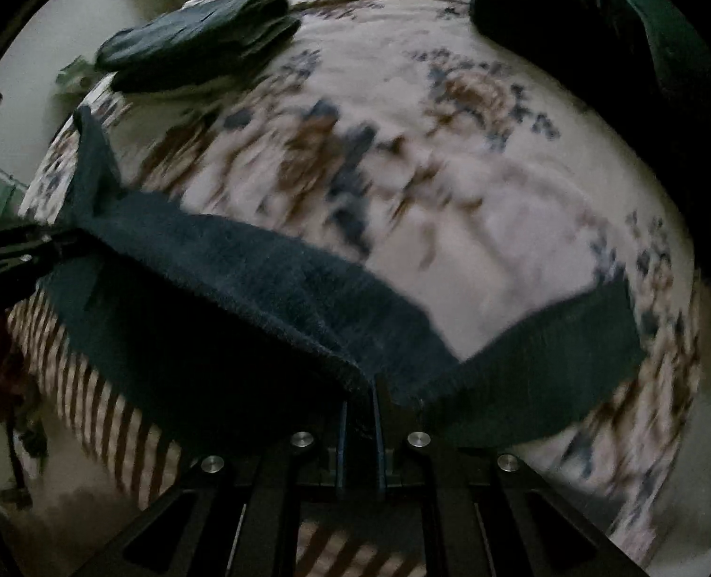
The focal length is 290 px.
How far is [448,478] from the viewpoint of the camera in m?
0.054

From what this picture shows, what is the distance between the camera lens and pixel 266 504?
0.046m

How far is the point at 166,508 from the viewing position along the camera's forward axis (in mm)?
39

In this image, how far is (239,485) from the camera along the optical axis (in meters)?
0.054

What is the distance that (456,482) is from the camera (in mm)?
52
